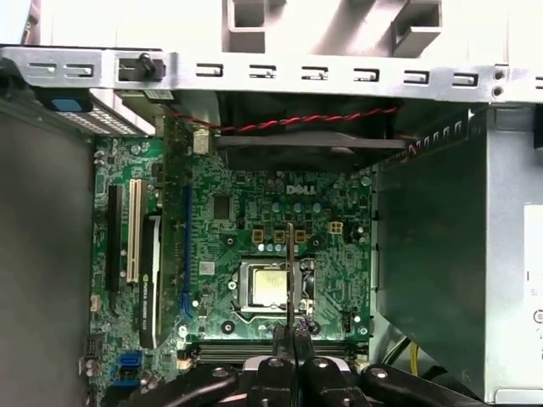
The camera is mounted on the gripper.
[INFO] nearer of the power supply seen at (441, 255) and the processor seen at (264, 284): the power supply
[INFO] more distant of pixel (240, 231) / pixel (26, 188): pixel (240, 231)
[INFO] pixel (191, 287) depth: 0.293 m
